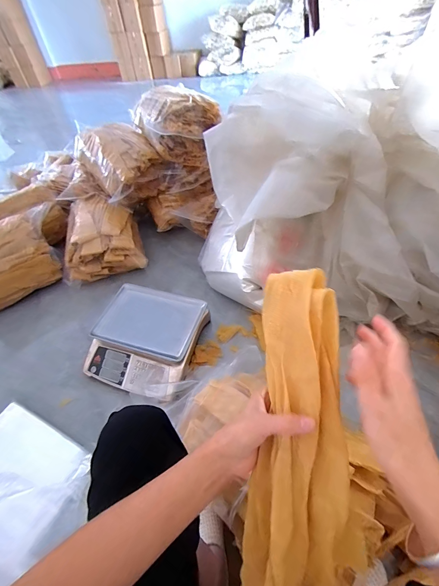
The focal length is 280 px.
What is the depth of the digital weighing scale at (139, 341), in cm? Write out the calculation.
Endpoints: (166, 292), (123, 390)
True span ≈ 36.2 cm
Span in pixels = sqrt((166 - 123)^2 + (390 - 292)^2) = 107 px
Distance from the camera = focal length * true span / span in pixels = 280 * 36.2 / 107 = 94.7 cm
